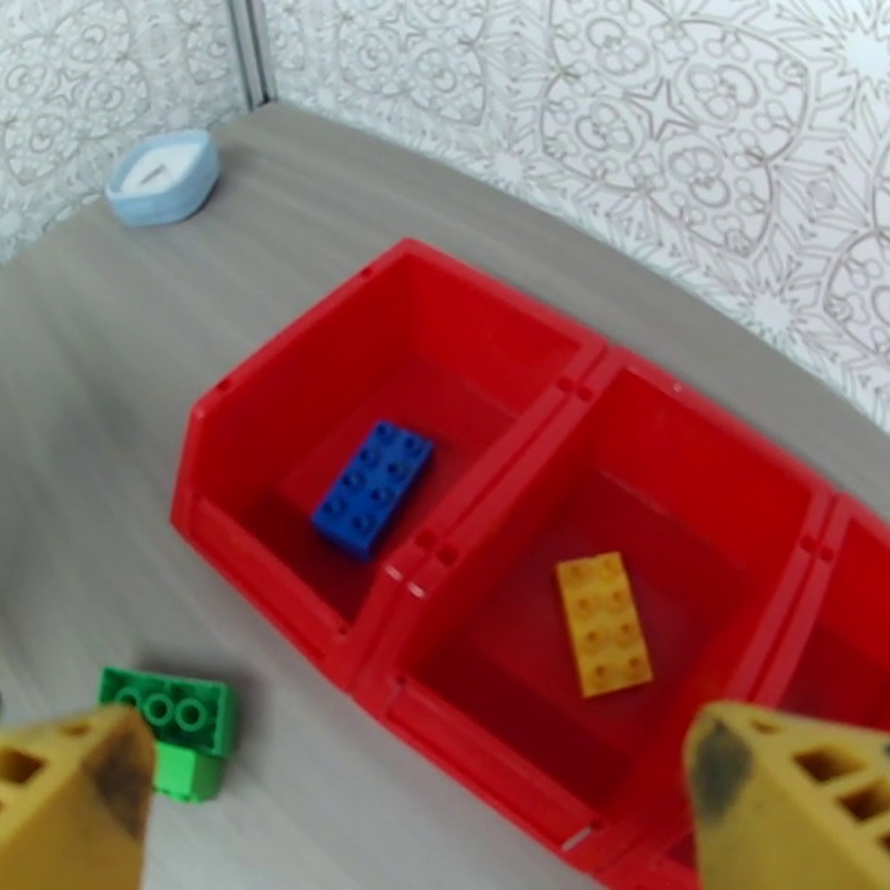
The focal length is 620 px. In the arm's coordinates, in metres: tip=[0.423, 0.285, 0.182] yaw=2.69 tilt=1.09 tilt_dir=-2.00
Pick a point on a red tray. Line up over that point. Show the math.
Red tray: at (271, 439)
Going straight down, the gripper lands at: (452, 796)
Error right in the image: about -0.084 m
Error up in the image: about 0.162 m
Image right, in the arm's axes = (cos(yaw), sin(yaw)) = (cos(2.69), sin(2.69)) = (-0.900, 0.436)
Image up, in the arm's axes = (-sin(yaw), cos(yaw)) = (-0.436, -0.900)
Move = error right * image right + error up * image up = -0.084 * (-0.900, 0.436) + 0.162 * (-0.436, -0.900) = (0.005, -0.182) m
Target = tip + move = (0.423, 0.285) + (0.005, -0.182) = (0.428, 0.103) m
Distance to move = sqrt(0.005^2 + (-0.182)^2) = 0.182 m
Lined up before moving (within 0.02 m)? 0.182 >= 0.02, so no
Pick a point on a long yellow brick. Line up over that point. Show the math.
Long yellow brick: at (603, 622)
Going straight down, the gripper lands at: (452, 796)
Error right in the image: about 0.069 m
Error up in the image: about 0.073 m
Image right, in the arm's axes = (cos(yaw), sin(yaw)) = (cos(2.69), sin(2.69)) = (-0.900, 0.436)
Image up, in the arm's axes = (-sin(yaw), cos(yaw)) = (-0.436, -0.900)
Move = error right * image right + error up * image up = 0.069 * (-0.900, 0.436) + 0.073 * (-0.436, -0.900) = (-0.094, -0.036) m
Target = tip + move = (0.423, 0.285) + (-0.094, -0.036) = (0.329, 0.249) m
Distance to move = sqrt((-0.094)^2 + (-0.036)^2) = 0.101 m
Lined up before moving (within 0.02 m)? 0.101 >= 0.02, so no
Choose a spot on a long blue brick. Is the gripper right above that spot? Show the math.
Long blue brick: at (375, 488)
Going straight down, the gripper lands at: (452, 796)
Error right in the image: about -0.033 m
Error up in the image: about 0.139 m
Image right, in the arm's axes = (cos(yaw), sin(yaw)) = (cos(2.69), sin(2.69)) = (-0.900, 0.436)
Image up, in the arm's axes = (-sin(yaw), cos(yaw)) = (-0.436, -0.900)
Move = error right * image right + error up * image up = -0.033 * (-0.900, 0.436) + 0.139 * (-0.436, -0.900) = (-0.031, -0.139) m
Target = tip + move = (0.423, 0.285) + (-0.031, -0.139) = (0.392, 0.146) m
Distance to move = sqrt((-0.031)^2 + (-0.139)^2) = 0.142 m
Lined up (within 0.02 m)? 0.142 >= 0.02, so no
